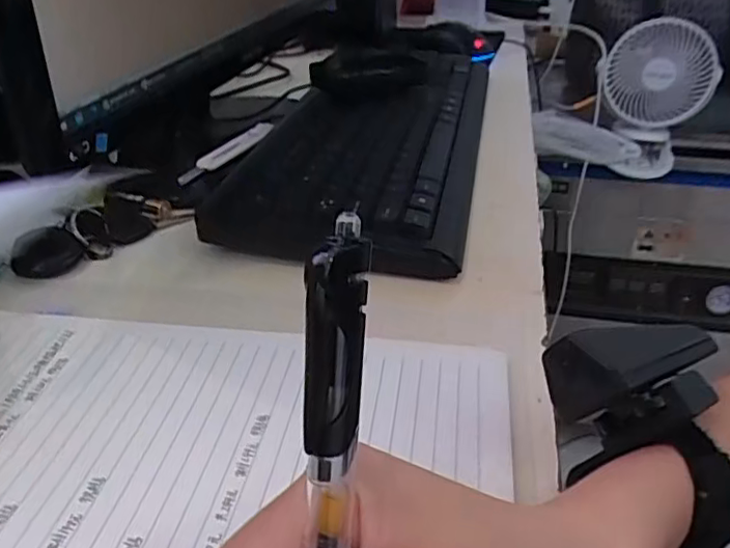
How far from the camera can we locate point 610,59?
81.9 centimetres

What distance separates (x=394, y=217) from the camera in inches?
15.11

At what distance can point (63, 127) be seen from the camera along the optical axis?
0.311m

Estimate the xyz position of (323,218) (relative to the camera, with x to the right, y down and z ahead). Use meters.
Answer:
(-0.025, -0.034, 0.384)

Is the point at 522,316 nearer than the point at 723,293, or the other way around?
the point at 522,316

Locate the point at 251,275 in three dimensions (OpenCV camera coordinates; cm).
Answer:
(-6.7, 0.1, 37.3)

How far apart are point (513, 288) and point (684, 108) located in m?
0.628

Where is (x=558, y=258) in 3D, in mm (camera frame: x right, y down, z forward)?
(333, -26, 1089)

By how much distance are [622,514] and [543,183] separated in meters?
0.506

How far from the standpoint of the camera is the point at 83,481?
0.245 m

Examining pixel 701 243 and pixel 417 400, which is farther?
pixel 701 243

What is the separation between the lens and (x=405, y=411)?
28.9 centimetres

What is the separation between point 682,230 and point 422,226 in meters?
0.790

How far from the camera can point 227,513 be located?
23.4cm

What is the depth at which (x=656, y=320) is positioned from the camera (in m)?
1.129

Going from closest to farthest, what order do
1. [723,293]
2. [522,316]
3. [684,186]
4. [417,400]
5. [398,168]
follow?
[417,400], [522,316], [398,168], [684,186], [723,293]

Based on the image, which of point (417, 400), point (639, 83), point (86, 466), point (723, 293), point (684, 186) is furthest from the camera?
point (723, 293)

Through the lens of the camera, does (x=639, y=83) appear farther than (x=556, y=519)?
Yes

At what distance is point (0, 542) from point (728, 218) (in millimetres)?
1039

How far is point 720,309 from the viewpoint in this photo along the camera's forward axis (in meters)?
1.084

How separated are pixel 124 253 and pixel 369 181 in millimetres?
165

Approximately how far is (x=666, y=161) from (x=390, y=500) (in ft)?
2.975

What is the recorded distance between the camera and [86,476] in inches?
9.72
